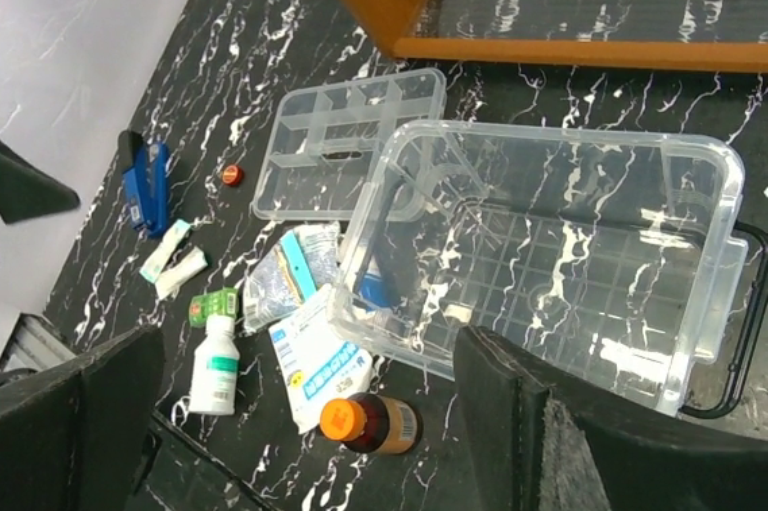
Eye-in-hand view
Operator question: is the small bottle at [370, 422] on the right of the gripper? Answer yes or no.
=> Yes.
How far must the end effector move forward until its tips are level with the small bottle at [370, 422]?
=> 0.075 m forward.
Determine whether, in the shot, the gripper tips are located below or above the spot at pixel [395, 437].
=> Above.
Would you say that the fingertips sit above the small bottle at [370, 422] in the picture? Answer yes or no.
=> Yes.
